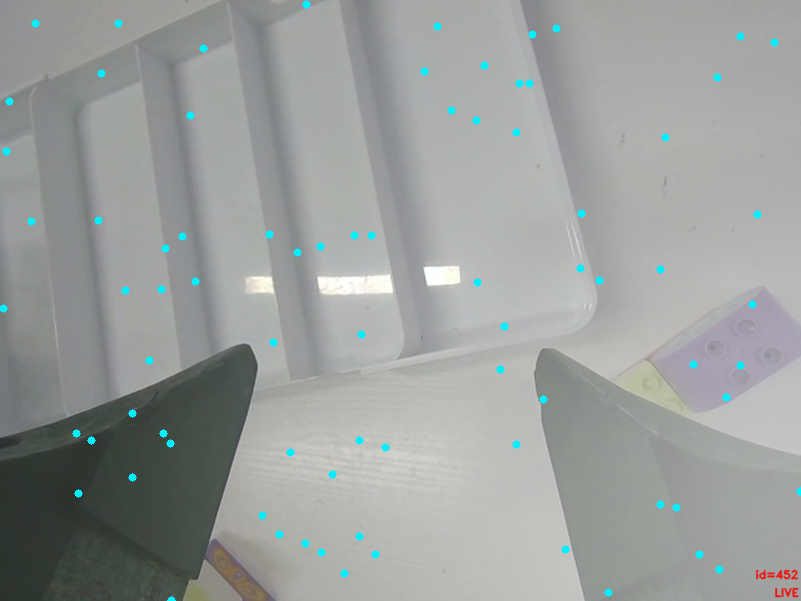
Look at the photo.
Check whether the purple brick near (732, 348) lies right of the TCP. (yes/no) Yes.
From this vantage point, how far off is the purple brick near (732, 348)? 22.3 cm.
